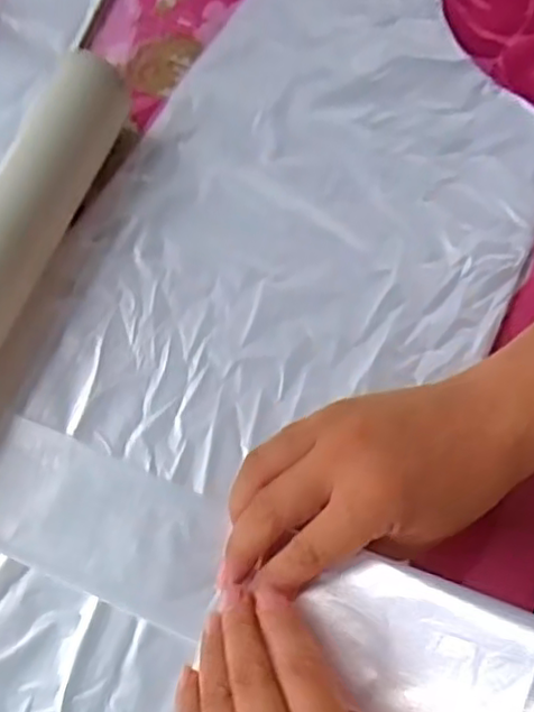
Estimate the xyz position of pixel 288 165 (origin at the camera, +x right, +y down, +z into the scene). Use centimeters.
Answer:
(0.9, -9.0, 39.6)

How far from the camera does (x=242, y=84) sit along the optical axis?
0.409 m

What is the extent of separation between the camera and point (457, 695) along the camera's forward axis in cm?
24.4

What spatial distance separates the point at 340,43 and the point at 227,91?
68 millimetres

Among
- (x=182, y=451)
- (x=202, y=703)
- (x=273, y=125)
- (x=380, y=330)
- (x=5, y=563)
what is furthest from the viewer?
(x=273, y=125)

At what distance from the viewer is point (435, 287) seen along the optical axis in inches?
14.60

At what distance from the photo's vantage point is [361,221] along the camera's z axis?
15.18 inches

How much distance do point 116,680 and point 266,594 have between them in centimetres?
7.7

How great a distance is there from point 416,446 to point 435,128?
0.650 ft

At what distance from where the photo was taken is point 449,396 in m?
0.295

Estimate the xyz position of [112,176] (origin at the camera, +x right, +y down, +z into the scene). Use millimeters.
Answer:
(-80, -85, 386)

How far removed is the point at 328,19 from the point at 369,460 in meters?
0.269

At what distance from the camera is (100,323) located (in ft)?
1.150

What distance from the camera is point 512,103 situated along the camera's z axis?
1.345 feet

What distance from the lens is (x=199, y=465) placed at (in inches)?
12.76

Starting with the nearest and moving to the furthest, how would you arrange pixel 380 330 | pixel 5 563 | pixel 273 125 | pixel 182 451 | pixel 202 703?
1. pixel 202 703
2. pixel 5 563
3. pixel 182 451
4. pixel 380 330
5. pixel 273 125

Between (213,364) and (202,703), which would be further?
(213,364)

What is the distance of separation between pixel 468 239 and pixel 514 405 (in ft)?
0.392

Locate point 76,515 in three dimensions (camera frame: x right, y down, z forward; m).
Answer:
(-0.086, 0.072, 0.308)

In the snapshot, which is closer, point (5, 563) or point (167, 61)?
point (5, 563)

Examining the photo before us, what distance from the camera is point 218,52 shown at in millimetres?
417

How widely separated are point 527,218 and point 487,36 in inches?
4.34

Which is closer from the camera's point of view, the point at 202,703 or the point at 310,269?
the point at 202,703
